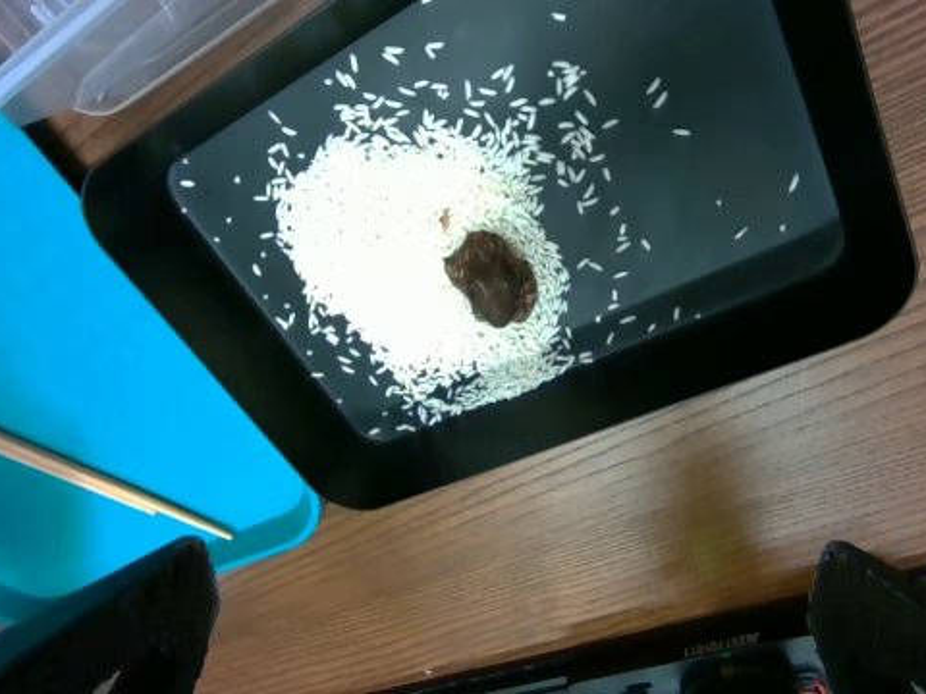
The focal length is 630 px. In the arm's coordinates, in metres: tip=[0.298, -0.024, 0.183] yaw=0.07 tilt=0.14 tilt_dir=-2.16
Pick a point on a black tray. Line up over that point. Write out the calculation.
Black tray: pixel (809, 288)
Spot straight below the gripper: (551, 198)
Gap right in the image ≈ 0.109 m
Gap up in the image ≈ -0.033 m
Image right, in the arm's axes = (cos(yaw), sin(yaw)) = (cos(0.07), sin(0.07)) = (0.998, 0.070)
Image up, in the arm's axes = (-sin(yaw), cos(yaw)) = (-0.070, 0.998)
Move = gap right * image right + gap up * image up = 0.109 * (0.998, 0.070) + (-0.033) * (-0.070, 0.998) = (0.111, -0.025) m
Goal = tip + move = (0.298, -0.024) + (0.111, -0.025) = (0.409, -0.049) m
Distance to move = sqrt(0.111^2 + (-0.025)^2) = 0.114 m
Lined up before the move (within 0.02 m)? 0.114 >= 0.02, so no
